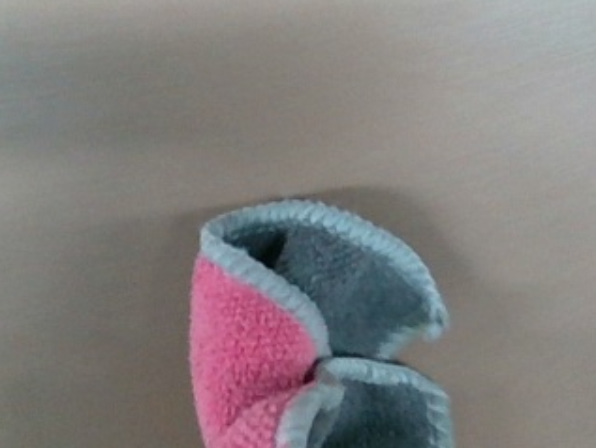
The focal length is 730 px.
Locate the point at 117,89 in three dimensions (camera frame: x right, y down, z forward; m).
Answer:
(-0.040, -0.030, 0.163)

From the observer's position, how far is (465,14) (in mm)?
153

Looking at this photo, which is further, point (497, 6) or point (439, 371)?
point (439, 371)

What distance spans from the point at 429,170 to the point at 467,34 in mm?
30

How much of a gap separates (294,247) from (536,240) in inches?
2.16

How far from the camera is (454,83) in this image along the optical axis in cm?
15.7

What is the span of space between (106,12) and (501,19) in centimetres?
8.4

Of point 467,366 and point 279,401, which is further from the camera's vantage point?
point 467,366

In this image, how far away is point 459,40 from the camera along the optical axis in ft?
0.51

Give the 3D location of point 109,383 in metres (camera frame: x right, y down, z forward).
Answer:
(-0.047, 0.040, 0.181)

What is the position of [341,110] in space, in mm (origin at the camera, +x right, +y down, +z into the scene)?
(9, -25, 160)

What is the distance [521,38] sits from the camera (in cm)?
15.3

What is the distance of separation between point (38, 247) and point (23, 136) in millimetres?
27

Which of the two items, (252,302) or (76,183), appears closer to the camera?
(252,302)

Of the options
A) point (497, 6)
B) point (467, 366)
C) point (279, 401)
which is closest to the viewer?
point (279, 401)

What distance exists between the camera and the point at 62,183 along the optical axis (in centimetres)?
17.0

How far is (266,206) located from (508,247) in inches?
2.19

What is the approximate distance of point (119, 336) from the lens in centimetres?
17.8

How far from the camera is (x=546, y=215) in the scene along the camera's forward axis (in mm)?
162

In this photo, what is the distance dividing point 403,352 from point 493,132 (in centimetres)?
5.5

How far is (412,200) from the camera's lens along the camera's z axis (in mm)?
164

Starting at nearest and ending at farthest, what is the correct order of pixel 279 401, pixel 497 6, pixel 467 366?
pixel 279 401 → pixel 497 6 → pixel 467 366

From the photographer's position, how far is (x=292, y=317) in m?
0.14
